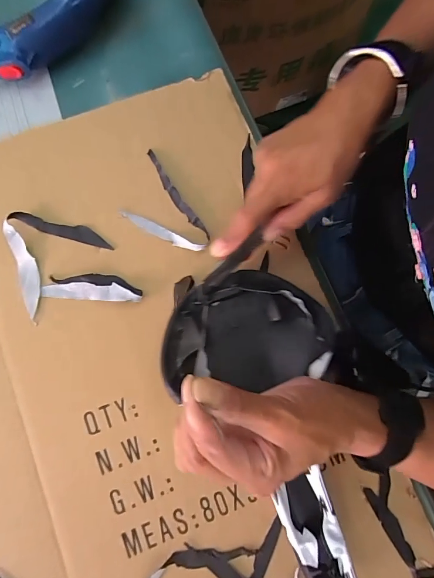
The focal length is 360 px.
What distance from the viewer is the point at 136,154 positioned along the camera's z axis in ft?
1.167

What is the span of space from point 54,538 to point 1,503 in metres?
0.053

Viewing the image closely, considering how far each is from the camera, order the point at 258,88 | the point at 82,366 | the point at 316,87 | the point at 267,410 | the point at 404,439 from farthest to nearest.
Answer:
the point at 316,87 > the point at 258,88 > the point at 82,366 > the point at 404,439 > the point at 267,410

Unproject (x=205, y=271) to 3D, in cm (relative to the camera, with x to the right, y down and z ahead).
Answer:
(-1.1, -1.7, 33.4)

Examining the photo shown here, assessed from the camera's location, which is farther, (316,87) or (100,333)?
(316,87)

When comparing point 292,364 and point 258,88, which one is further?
point 258,88

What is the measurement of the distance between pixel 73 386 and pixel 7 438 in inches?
2.77

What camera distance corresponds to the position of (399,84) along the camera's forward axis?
267 mm

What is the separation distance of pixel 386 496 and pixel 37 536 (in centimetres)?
29.7

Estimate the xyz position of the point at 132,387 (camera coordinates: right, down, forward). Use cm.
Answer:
(-7.6, 8.8, 32.1)

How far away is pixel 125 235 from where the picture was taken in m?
0.343

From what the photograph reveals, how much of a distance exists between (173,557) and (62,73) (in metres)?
0.480

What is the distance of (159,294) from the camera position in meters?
0.333

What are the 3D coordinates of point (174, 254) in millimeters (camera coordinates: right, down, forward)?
(-40, -33, 340)

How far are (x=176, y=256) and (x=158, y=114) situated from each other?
0.503 feet

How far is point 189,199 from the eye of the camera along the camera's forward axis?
0.348m

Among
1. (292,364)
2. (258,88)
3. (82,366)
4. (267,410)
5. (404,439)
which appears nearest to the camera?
(267,410)

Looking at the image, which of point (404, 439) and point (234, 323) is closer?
point (404, 439)

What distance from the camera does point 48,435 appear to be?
12.21 inches

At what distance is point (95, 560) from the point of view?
295 mm

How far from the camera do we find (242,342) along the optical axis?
30.8 cm

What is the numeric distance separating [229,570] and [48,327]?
258 millimetres

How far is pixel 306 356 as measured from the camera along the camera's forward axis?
0.288 m
